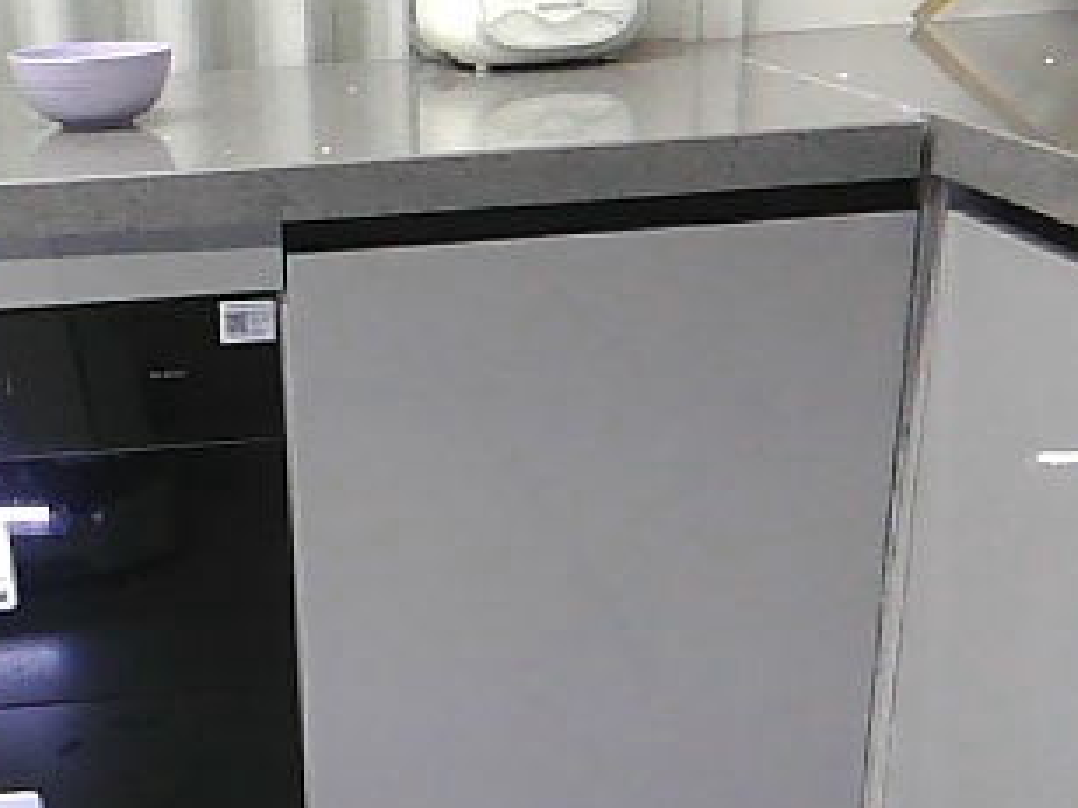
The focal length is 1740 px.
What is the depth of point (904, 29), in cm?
171.3
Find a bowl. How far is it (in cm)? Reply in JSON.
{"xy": [96, 82], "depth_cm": 136.0}
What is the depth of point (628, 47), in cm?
171.7
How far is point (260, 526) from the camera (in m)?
1.316
